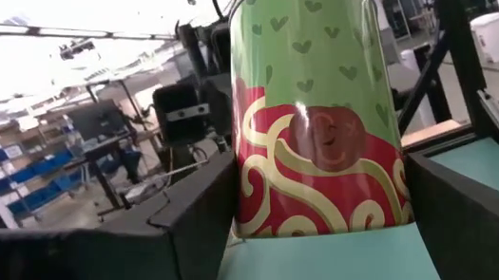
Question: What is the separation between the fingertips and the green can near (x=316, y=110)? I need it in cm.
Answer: 3 cm

